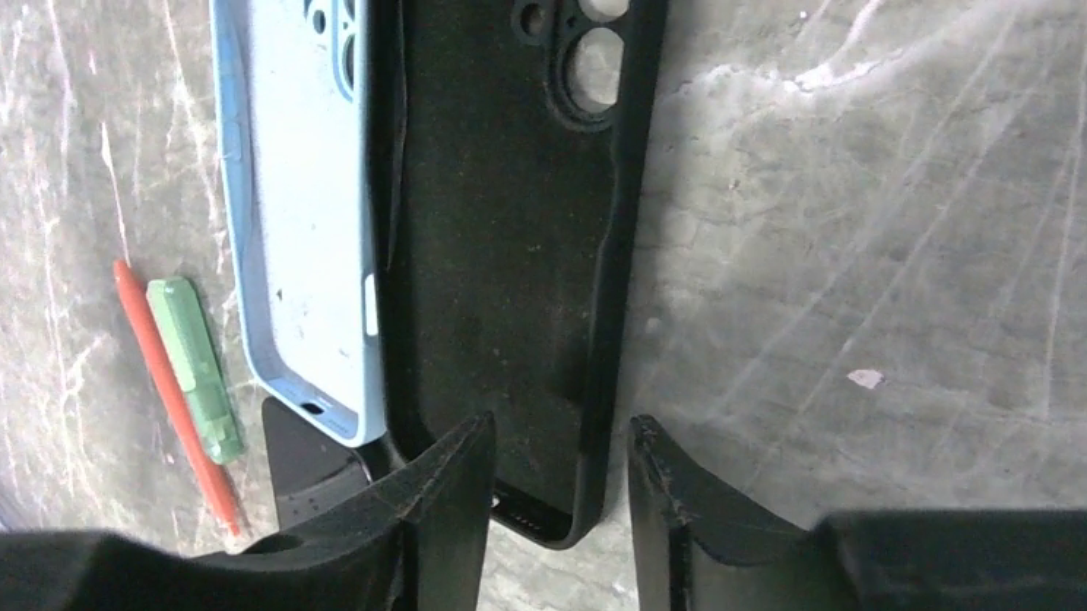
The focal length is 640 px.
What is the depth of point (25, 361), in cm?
47.4
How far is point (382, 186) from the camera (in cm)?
17.3
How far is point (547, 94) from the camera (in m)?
0.14
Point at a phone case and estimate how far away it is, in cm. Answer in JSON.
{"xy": [290, 51], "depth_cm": 18.7}
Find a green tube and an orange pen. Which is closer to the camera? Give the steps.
Green tube: pixel (168, 293), depth ≈ 26.3 cm
Orange pen: pixel (212, 481), depth ≈ 30.3 cm
Depths: 26.3 < 30.3
Closer: green tube
